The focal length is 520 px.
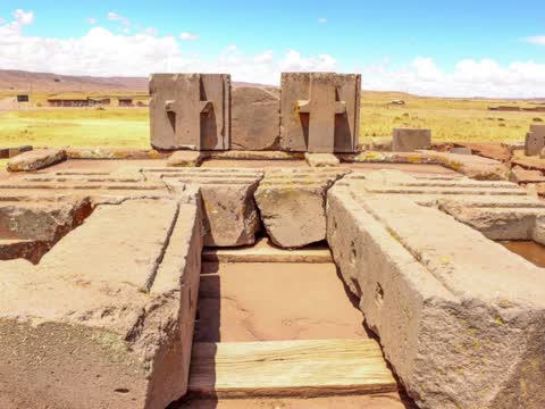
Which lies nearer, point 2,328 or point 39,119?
point 2,328

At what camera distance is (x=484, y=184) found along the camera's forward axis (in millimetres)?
4602

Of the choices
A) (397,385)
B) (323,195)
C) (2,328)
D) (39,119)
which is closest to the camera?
(2,328)

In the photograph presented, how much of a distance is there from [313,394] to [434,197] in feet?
7.04

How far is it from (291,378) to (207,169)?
293 cm

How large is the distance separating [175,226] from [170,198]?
76cm

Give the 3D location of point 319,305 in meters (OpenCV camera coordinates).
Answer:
(0.33, 0.71, 3.65)

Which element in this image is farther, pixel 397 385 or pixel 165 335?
pixel 397 385

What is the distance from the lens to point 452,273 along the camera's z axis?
231cm

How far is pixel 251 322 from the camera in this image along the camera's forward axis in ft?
11.2

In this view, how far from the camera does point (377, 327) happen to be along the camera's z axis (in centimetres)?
270

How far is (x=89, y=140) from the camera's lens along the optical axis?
20.1m

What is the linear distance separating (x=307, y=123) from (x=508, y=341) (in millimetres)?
5173

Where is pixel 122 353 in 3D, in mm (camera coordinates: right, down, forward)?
(-566, 562, 1939)

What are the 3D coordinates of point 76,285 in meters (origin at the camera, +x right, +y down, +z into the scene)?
(-0.83, 0.35, 2.19)

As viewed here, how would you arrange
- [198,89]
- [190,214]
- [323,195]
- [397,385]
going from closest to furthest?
[397,385] < [190,214] < [323,195] < [198,89]

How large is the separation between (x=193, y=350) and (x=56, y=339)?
1015 millimetres

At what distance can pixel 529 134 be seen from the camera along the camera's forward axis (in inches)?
640

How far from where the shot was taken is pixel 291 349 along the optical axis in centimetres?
280

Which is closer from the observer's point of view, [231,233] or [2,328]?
[2,328]

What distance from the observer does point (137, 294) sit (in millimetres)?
2168

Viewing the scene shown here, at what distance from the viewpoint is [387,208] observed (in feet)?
11.5

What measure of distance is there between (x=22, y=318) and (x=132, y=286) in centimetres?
45
